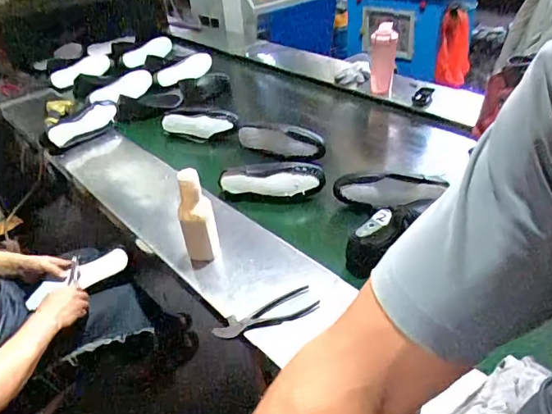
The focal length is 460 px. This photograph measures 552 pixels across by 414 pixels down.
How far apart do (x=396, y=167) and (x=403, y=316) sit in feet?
4.399

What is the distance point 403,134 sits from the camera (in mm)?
1583

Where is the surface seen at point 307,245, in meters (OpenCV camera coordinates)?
(0.082, 0.101, 1.205)

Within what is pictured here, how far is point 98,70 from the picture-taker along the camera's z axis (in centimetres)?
205.1

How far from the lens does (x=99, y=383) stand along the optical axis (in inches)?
44.10

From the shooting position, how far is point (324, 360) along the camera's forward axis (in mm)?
280

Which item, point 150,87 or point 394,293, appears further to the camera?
point 150,87

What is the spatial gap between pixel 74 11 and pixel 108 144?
1.107 metres

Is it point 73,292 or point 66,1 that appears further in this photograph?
point 66,1

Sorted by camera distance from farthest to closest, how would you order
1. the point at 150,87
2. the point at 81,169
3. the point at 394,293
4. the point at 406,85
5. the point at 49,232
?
the point at 49,232, the point at 150,87, the point at 406,85, the point at 81,169, the point at 394,293

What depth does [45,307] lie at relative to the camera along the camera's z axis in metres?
0.992

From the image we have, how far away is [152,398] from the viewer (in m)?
1.222

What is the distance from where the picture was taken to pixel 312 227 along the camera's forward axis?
120.5cm

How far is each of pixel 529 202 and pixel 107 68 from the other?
6.865ft

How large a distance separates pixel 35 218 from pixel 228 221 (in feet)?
4.522

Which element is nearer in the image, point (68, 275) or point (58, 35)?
point (68, 275)

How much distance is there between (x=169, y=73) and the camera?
195.2 cm

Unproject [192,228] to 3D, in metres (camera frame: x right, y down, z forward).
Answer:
(-0.171, 0.043, 0.937)

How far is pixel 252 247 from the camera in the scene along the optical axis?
1.029 meters

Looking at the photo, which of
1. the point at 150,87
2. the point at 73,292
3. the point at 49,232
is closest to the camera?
the point at 73,292

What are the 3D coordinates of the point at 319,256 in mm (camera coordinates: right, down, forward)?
(114, 129, 1204)

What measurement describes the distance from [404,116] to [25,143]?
54.46 inches

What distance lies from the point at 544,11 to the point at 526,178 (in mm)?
1987
